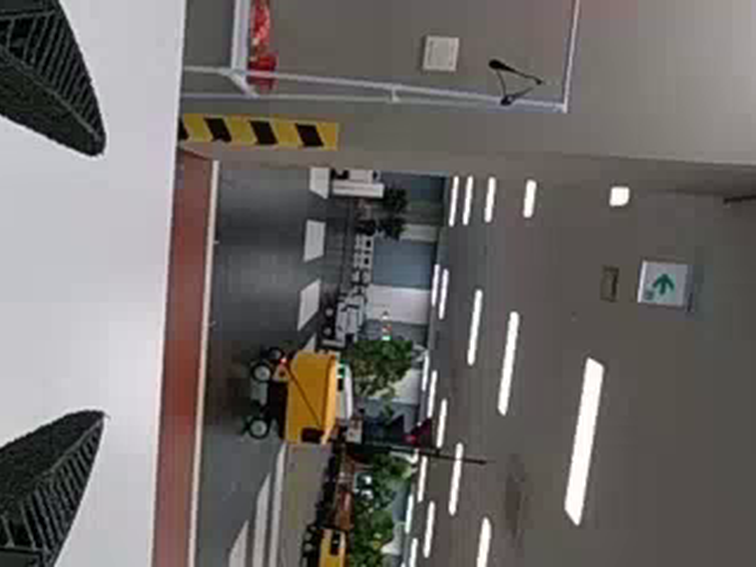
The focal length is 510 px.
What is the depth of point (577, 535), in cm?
381.3
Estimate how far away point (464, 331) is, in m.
9.358
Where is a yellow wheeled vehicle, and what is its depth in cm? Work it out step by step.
Position in the image: (298, 376)
Edges: (290, 440), (298, 353)
Size in pixels = √((298 − 290)² + (440 − 353)²) = 87 px
Actual size ≈ 74.1 cm
Depth = focal length × actual size ÷ size in pixels = 510 × 74.1 ÷ 87 = 434.4 cm
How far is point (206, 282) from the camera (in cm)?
329.3
